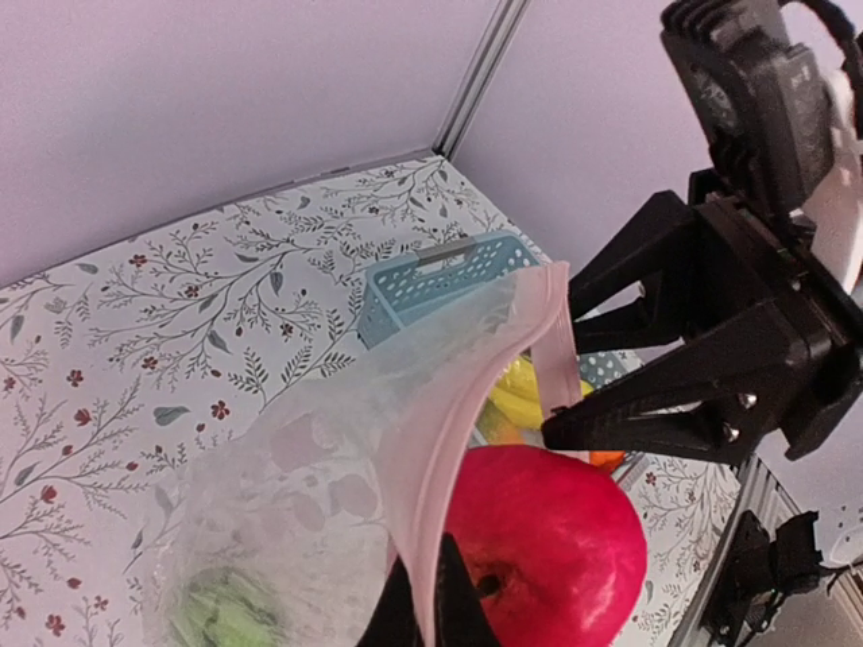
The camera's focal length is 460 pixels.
From the viewpoint of the camera, is the food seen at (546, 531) to the right or left of the light-blue basket seen at (409, 286)? Answer: right
For the food to reach the light-blue basket seen at (409, 286), which vertical direction in the image does it need to move? Answer: up
The food is where the light-blue basket seen at (409, 286) needs to go. Does it have to move closer to the camera or farther from the camera? Answer: closer
